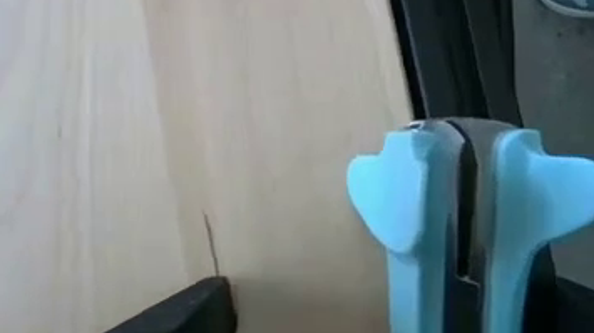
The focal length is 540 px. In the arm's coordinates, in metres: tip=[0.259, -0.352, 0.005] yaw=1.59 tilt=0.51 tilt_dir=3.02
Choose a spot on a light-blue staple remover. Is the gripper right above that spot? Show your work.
Light-blue staple remover: pixel (465, 196)
Where the gripper would land: (383, 310)
Error right in the picture ≈ 0.009 m
Error up in the picture ≈ 0.019 m
Picture right, in the arm's axes = (cos(yaw), sin(yaw)) = (cos(1.59), sin(1.59)) = (-0.019, 1.000)
Picture up, in the arm's axes = (-sin(yaw), cos(yaw)) = (-1.000, -0.019)
Move = error right × picture right + error up × picture up = 0.009 × (-0.019, 1.000) + 0.019 × (-1.000, -0.019) = (-0.019, 0.009) m
Target = tip + move = (0.259, -0.352) + (-0.019, 0.009) = (0.240, -0.343) m
Length of the move = √((-0.019)² + 0.009²) = 0.021 m
Lined up (within 0.02 m)? 0.021 ≥ 0.02, so no
